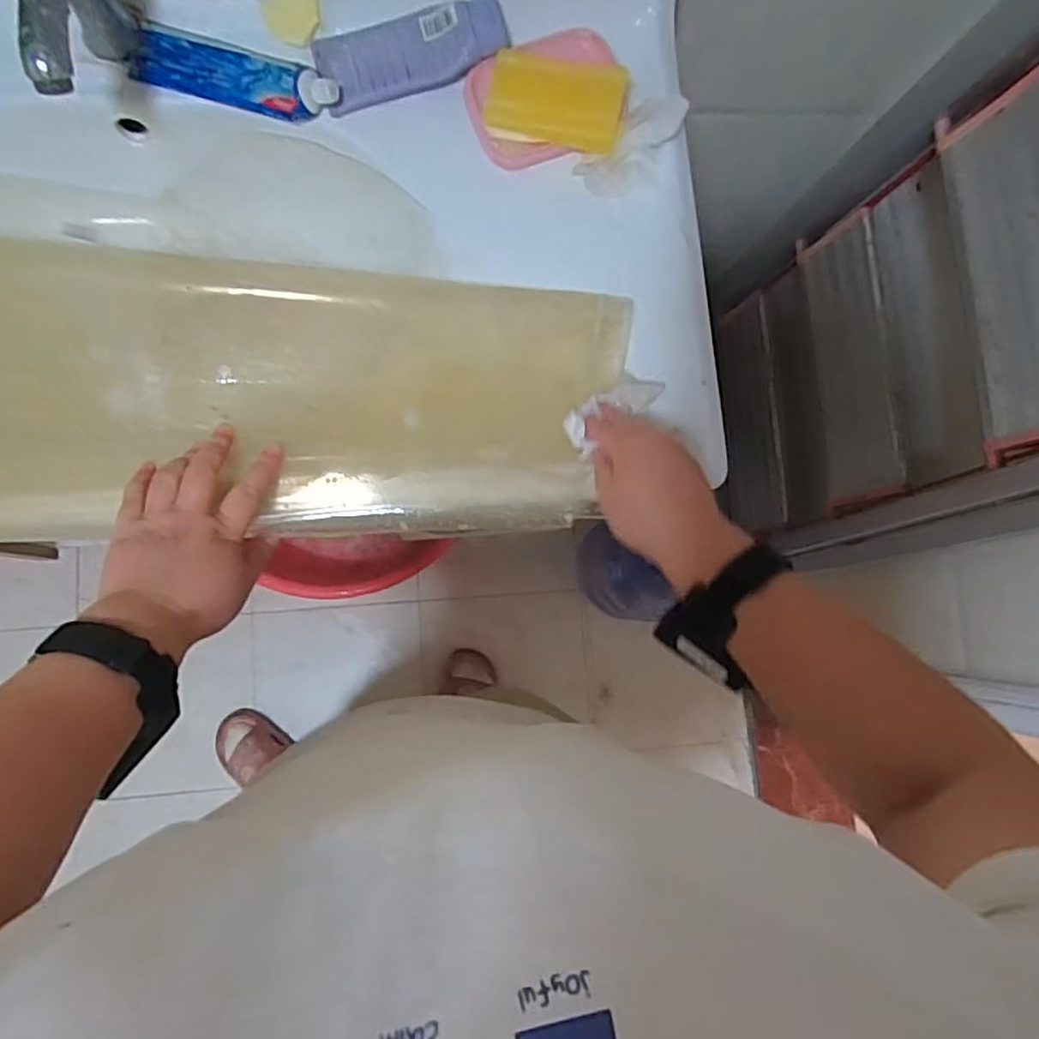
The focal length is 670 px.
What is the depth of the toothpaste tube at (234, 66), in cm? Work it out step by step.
Edges: (135, 48), (338, 104)
True span ≈ 17.4 cm
Span in pixels = √((338 − 135)² + (104 − 48)²) = 211 px
Distance = focal length × true span ÷ span in pixels = 670 × 17.4 ÷ 211 = 55.3 cm
